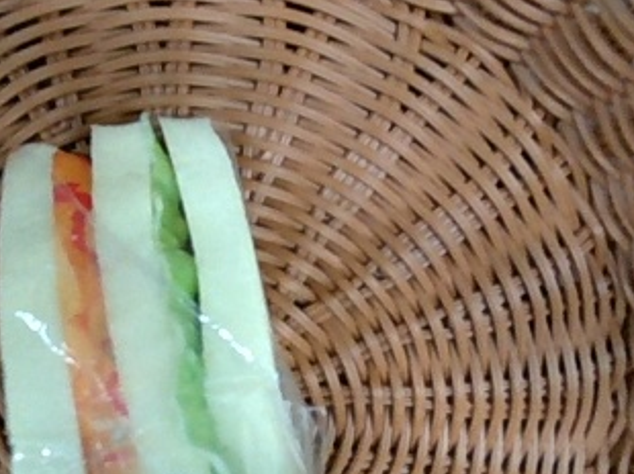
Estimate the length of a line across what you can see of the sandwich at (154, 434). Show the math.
True size: about 5.5 cm
Edge pixels: (10, 445), (312, 423)
Size in the image = sqrt((312 - 10)^2 + (445 - 423)^2) = 303 px
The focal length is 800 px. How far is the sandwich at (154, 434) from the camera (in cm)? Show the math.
Distance = focal length * true size / size in the image = 800 * 5.5 / 303 = 14.5 cm
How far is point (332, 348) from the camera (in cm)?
20.2
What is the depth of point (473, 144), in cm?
18.7
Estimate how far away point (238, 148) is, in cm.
19.0
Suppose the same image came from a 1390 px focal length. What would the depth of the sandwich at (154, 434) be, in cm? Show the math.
Distance = focal length * true size / size in the image = 1390 * 5.5 / 303 = 25.2 cm
